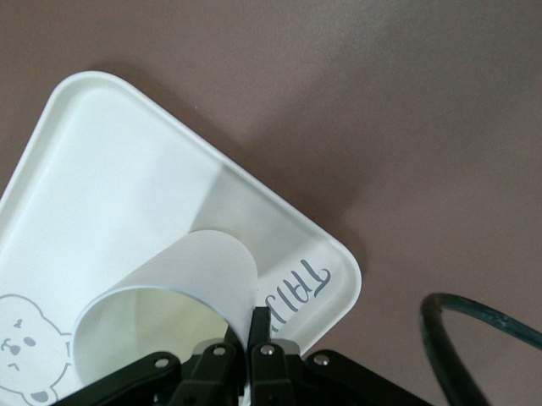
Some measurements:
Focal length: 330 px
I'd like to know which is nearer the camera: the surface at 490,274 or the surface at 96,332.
The surface at 96,332.
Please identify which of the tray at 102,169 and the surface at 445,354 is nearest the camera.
The surface at 445,354.
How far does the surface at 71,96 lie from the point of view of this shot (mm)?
Approx. 188mm.
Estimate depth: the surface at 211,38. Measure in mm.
Approx. 182mm.
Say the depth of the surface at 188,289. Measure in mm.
Approx. 128mm.
